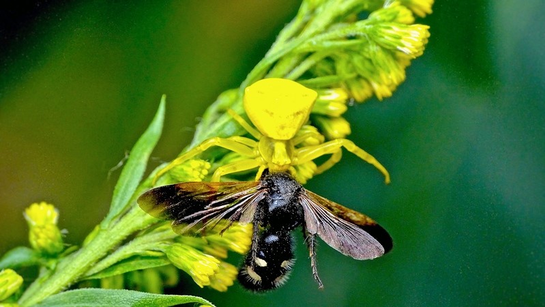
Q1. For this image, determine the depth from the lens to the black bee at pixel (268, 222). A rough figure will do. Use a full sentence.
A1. Relative to the camera, the black bee at pixel (268, 222) sits at a depth of 10 cm.

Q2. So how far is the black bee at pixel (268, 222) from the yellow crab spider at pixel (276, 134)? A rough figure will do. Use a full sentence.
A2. Measured point to point, the black bee at pixel (268, 222) and the yellow crab spider at pixel (276, 134) are 1 cm apart.

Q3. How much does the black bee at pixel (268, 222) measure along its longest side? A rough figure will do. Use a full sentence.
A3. The object referred to as the black bee at pixel (268, 222) is roughly 3 cm long.

